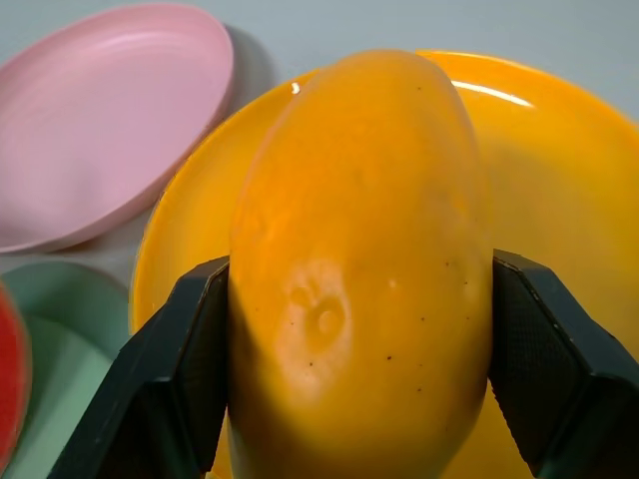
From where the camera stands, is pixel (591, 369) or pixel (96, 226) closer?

pixel (591, 369)

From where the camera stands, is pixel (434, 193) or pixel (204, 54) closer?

pixel (434, 193)

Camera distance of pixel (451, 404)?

2.6 in

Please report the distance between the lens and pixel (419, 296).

2.6 in

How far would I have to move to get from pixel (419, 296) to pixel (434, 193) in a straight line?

0.7 in

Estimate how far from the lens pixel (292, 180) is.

2.9 in

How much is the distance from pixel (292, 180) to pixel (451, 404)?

1.9 in

